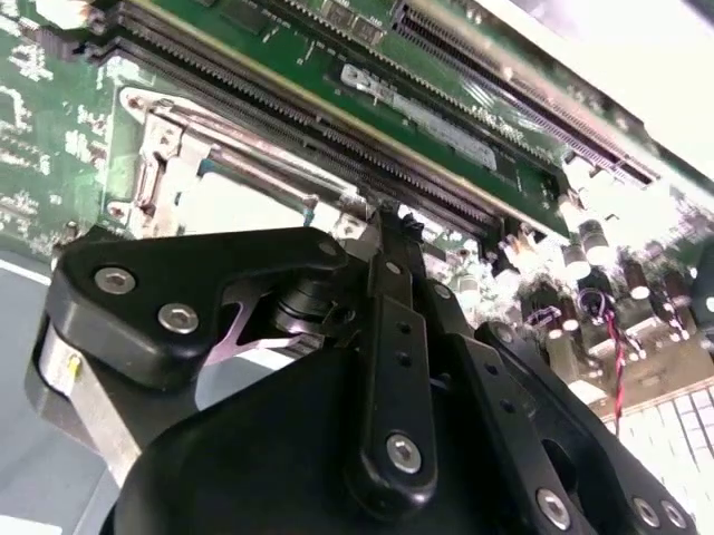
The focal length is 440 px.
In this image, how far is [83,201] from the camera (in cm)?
17.9

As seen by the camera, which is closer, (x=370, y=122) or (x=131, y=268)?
(x=131, y=268)

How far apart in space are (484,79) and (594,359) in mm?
131

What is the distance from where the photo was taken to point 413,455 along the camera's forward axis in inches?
2.47

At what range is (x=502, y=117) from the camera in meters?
0.129

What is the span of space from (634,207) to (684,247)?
0.029 m

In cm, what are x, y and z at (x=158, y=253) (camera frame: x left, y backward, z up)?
(3.7, -8.4, 0.2)

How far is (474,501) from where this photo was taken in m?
0.068

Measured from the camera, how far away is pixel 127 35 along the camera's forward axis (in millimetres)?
123

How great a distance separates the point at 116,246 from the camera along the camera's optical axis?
3.13 inches

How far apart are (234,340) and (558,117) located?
0.330 feet

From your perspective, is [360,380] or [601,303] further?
[601,303]

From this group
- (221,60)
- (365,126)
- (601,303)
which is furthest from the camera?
(601,303)

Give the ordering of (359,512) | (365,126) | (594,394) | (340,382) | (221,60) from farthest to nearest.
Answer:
1. (594,394)
2. (221,60)
3. (365,126)
4. (340,382)
5. (359,512)

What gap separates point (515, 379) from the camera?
0.107 meters

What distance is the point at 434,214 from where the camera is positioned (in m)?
0.155

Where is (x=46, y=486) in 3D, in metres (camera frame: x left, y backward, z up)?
(0.121, -0.171, -0.087)

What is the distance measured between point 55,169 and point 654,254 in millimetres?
226

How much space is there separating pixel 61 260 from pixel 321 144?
8.6 cm

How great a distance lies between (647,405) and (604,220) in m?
0.076

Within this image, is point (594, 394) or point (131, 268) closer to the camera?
point (131, 268)

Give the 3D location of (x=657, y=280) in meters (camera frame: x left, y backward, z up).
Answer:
(-0.114, -0.165, -0.006)

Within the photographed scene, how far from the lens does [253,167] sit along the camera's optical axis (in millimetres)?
150
